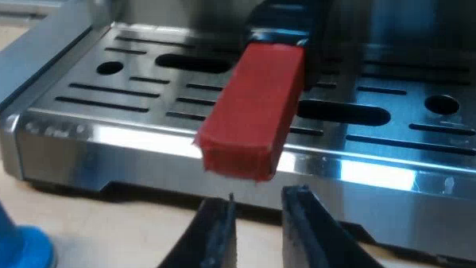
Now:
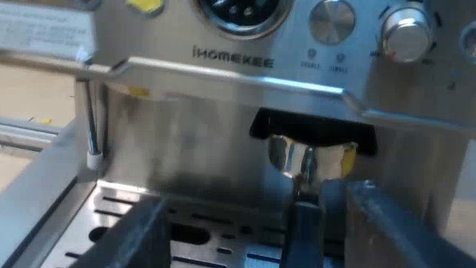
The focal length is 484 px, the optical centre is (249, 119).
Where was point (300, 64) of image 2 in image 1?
out of view
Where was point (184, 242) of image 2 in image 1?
[200, 72]
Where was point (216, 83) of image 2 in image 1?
out of view
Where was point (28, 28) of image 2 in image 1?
out of view
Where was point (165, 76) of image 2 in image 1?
out of view
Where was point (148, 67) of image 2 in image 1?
out of view
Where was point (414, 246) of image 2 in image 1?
on the gripper
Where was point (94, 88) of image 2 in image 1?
out of view
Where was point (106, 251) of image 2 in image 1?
on the gripper
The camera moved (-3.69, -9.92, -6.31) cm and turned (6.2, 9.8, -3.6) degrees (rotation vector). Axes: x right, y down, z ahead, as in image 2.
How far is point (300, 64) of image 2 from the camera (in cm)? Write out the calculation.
Match in image 1: out of view, so can't triangulate
Depth ≈ 23.3 cm
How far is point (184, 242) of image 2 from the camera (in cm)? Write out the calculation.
Match in image 1: (200, 72)
Lens distortion: small
Corrected for the turn = (200, 72) rotated by (-6.2, -9.8, 3.6) degrees = (116, 118)
Shift in y = 118 − 242 = -124 px
Pixels from centre = 118 − 119 = -1 px
Depth = (focal length × move down − pixels from centre × move ahead) ÷ shift = (484 × (-9.92) − (-1) × (-6.31)) ÷ (-124) = (-4801.28 − 6.31) ÷ (-124) = -4807.59 ÷ (-124) = 38.8 cm
